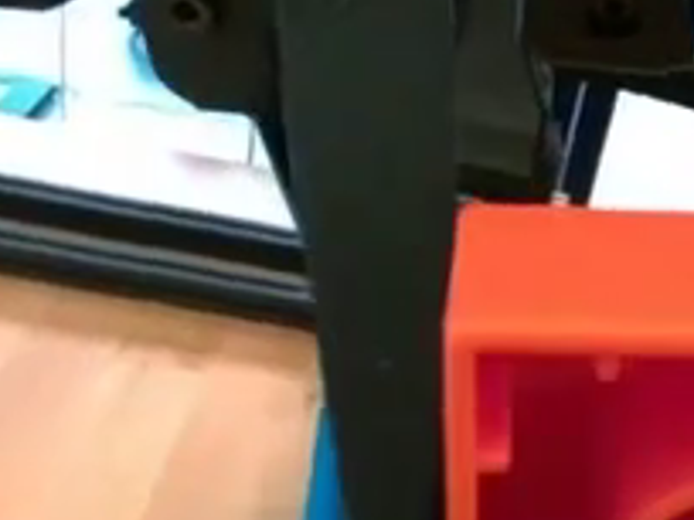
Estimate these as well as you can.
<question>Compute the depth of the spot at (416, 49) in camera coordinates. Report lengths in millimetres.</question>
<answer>About 87 millimetres.</answer>
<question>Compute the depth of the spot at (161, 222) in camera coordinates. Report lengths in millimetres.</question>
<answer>About 681 millimetres.</answer>
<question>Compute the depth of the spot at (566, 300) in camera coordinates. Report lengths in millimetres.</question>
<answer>About 62 millimetres.</answer>
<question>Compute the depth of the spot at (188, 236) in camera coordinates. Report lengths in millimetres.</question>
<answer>About 678 millimetres.</answer>
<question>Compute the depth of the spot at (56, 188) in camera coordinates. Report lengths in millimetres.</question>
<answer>About 698 millimetres.</answer>
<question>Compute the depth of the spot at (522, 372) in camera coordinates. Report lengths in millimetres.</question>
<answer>About 64 millimetres.</answer>
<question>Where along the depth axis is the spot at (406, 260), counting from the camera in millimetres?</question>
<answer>About 87 millimetres.</answer>
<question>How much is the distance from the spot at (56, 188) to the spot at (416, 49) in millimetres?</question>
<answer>About 635 millimetres.</answer>
